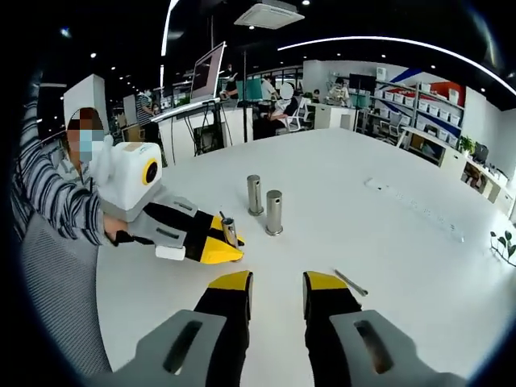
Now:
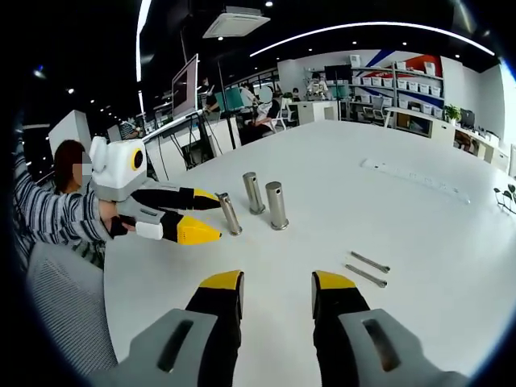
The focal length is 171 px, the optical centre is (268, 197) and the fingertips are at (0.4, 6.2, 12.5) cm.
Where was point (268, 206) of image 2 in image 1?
[266, 211]
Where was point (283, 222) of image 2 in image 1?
[277, 228]
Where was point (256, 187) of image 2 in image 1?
[258, 190]
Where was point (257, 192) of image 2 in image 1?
[258, 195]
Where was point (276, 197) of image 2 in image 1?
[274, 206]
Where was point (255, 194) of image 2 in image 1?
[256, 197]
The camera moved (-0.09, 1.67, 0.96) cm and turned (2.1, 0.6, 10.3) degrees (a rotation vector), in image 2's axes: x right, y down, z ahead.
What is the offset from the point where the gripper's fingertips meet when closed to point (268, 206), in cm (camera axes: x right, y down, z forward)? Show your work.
In image 1: (266, 211)
Lens distortion: small
With the camera's turn undone = (266, 211) rotated by (-2.1, -0.6, -10.3) degrees = (267, 218)
Disparity in y = 218 - 206 = 12 px
Pixels from centre = 218 - 197 = 21 px
Depth = (focal length · move down - pixels from centre · move ahead) / disparity = (171 · 1.67 - 21 · 0.96) / 12 = (285.57 - 20.16) / 12 = 265.41 / 12 = 22.1 cm
Right of the camera = (x - centre x) · depth / focal length = (268 - 268) · 22.1 / 171 = 0.0 cm
Down from the camera = (y - centre y) · depth / focal length = (206 - 197) · 22.1 / 171 = 1.2 cm
From the fingertips = (right, down, depth) - fingertips = (0.0, 1.2, 22.1) - (0.4, 6.2, 12.5) = (-0.4, -5.0, 9.6) cm
Is that point where the fingertips would close? no
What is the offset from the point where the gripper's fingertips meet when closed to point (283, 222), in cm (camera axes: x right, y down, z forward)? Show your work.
In image 1: (277, 228)
Lens distortion: too large to triangulate
Depth ≈ 22.9 cm
Right of the camera = (x - centre x) · depth / focal length = (283 - 268) · 22.9 / 171 = 2.0 cm
Down from the camera = (y - centre y) · depth / focal length = (222 - 197) · 22.9 / 171 = 3.3 cm
From the fingertips = (right, down, depth) - fingertips = (2.0, 3.3, 22.9) - (0.4, 6.2, 12.5) = (1.6, -2.9, 10.4) cm
Is that point where the fingertips would close? no
